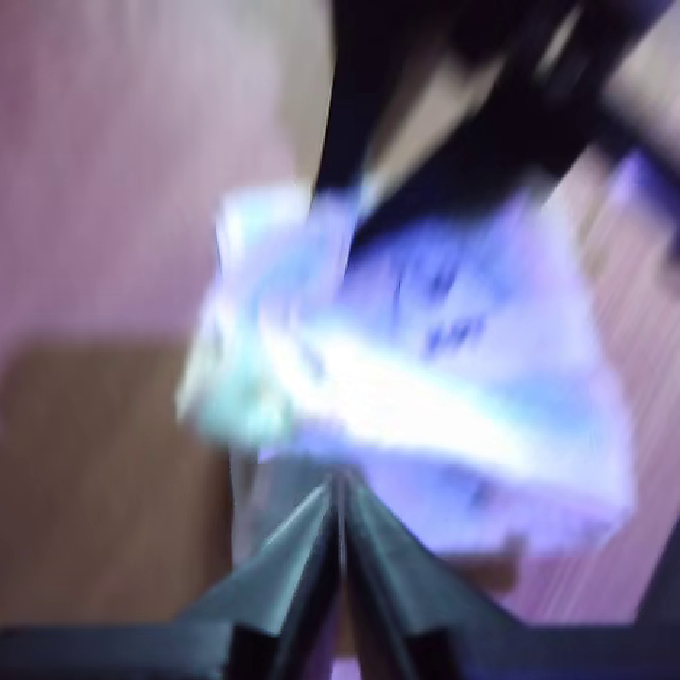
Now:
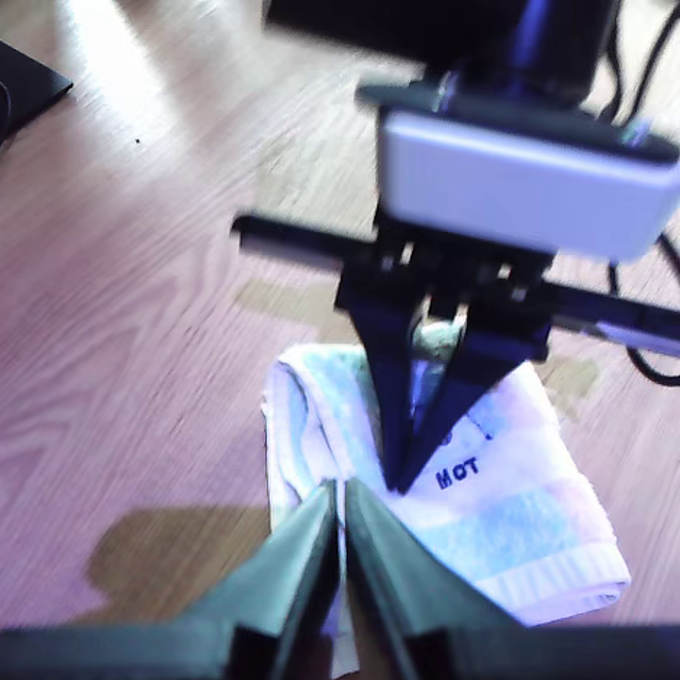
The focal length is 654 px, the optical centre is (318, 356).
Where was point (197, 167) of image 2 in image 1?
out of view
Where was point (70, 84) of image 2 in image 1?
out of view
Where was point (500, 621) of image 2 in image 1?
on the gripper
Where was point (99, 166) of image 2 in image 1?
out of view
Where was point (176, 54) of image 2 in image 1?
out of view
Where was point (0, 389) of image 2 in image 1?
out of view
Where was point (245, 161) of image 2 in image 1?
out of view
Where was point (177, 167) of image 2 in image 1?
out of view
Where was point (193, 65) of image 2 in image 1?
out of view
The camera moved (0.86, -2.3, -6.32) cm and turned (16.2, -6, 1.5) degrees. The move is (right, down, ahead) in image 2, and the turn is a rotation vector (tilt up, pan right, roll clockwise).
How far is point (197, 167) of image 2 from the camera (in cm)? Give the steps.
In image 1: out of view, so can't triangulate
Estimated depth ≈ 38.7 cm
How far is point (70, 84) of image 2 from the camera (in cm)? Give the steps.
In image 1: out of view, so can't triangulate
Estimated depth ≈ 42.0 cm
